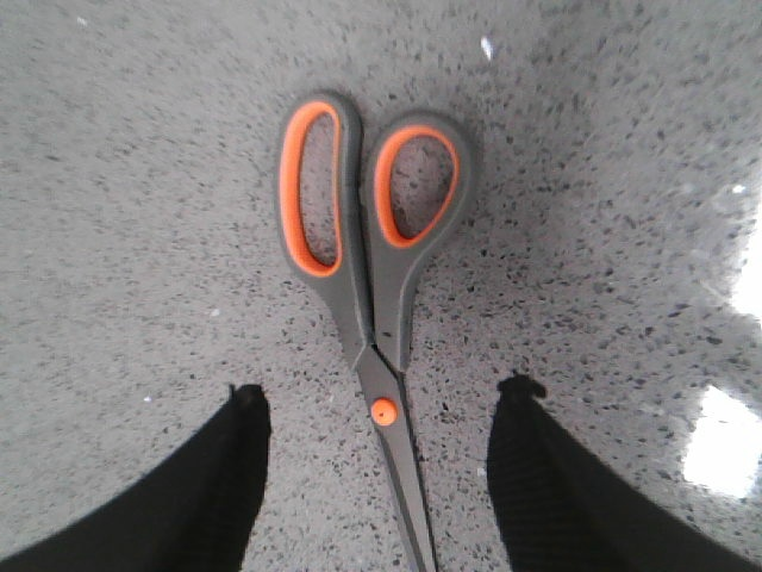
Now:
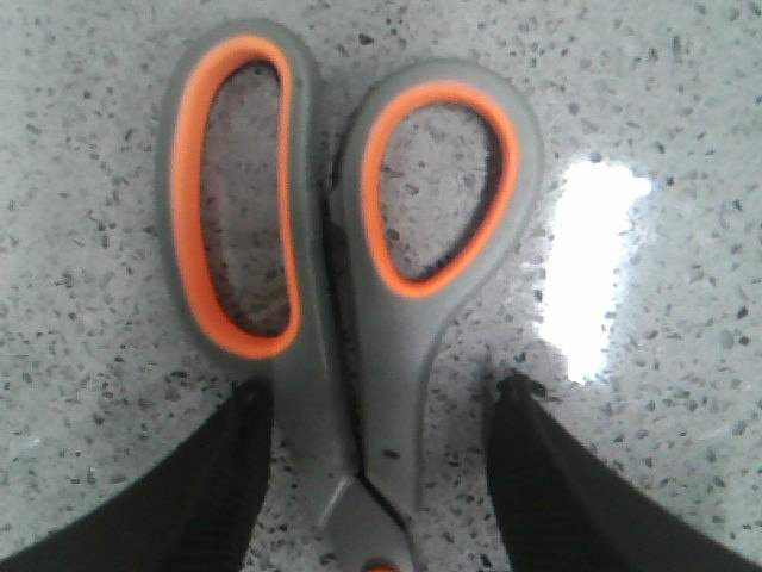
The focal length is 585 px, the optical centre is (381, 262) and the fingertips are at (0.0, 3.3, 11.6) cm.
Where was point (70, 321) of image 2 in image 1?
[236, 249]
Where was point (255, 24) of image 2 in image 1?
[324, 93]
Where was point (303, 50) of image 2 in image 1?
[348, 107]
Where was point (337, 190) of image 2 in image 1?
[363, 185]
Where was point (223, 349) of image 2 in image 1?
[304, 271]
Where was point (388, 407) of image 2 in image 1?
[388, 309]
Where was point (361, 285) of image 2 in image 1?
[373, 239]
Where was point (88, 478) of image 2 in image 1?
[242, 335]
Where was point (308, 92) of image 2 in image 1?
[349, 131]
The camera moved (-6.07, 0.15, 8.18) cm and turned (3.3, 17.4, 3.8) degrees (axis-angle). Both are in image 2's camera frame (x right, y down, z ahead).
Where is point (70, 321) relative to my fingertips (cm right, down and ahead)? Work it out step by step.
In image 1: (236, 249)
Lens distortion: small
Corrected for the turn = (236, 249) rotated by (-3.3, -17.4, -3.8) degrees = (25, 301)
Parallax in x = 25 - 70 = -45 px
Pixels from centre = 25 - 381 = -356 px
Depth = (focal length * move right - pixels from centre * move ahead) / parallax = (585 * (-6.07) - (-356) * 8.18) / (-45) = (-3550.95 - (-2912.08)) / (-45) = -638.87 / (-45) = 14.2 cm
Right of the camera = (x - centre x) * depth / focal length = (70 - 381) * 14.2 / 585 = -7.5 cm
Down from the camera = (y - centre y) * depth / focal length = (321 - 262) * 14.2 / 585 = 1.4 cm
From the fingertips = (right, down, depth) - fingertips = (-7.5, 1.4, 14.2) - (0.0, 3.3, 11.6) = (-7.5, -1.9, 2.6) cm
Would closing now pinch that exact spot? no
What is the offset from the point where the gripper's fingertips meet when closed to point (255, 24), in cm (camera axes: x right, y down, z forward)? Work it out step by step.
In image 1: (324, 93)
Lens distortion: small
Corrected for the turn = (324, 93) rotated by (-3.3, -17.4, -3.8) degrees = (124, 127)
Parallax in x = 124 - 255 = -131 px
Pixels from centre = 124 - 381 = -257 px
Depth = (focal length * move right - pixels from centre * move ahead) / parallax = (585 * (-6.07) - (-257) * 8.18) / (-131) = (-3550.95 - (-2102.26)) / (-131) = -1448.69 / (-131) = 11.1 cm
Right of the camera = (x - centre x) * depth / focal length = (255 - 381) * 11.1 / 585 = -2.4 cm
Down from the camera = (y - centre y) * depth / focal length = (24 - 262) * 11.1 / 585 = -4.5 cm
From the fingertips = (right, down, depth) - fingertips = (-2.4, -4.5, 11.1) - (0.0, 3.3, 11.6) = (-2.4, -7.8, -0.5) cm
Would closing now pinch that exact spot? no
